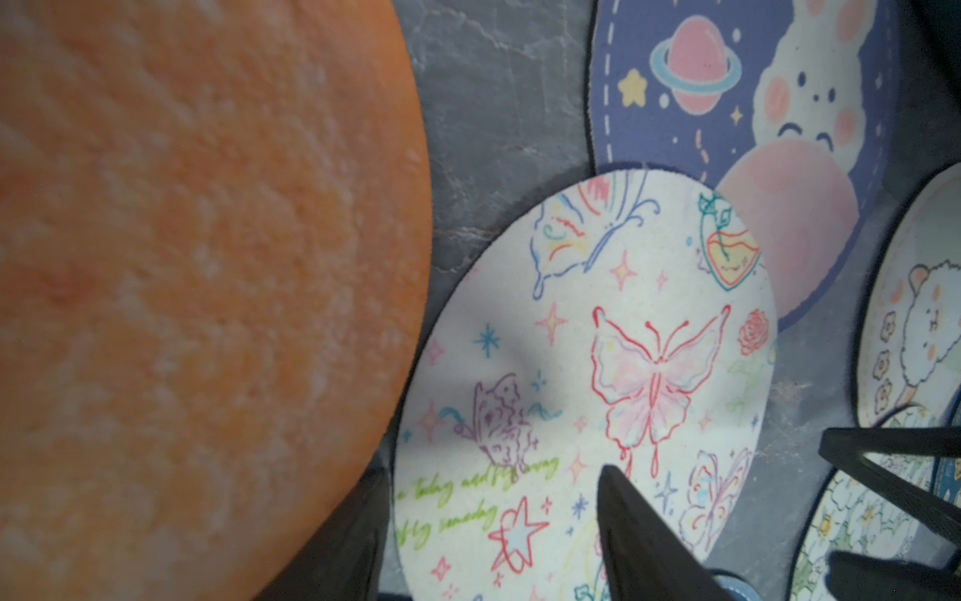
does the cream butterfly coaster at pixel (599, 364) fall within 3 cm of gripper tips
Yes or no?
No.
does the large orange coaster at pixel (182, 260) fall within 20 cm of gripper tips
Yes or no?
Yes.
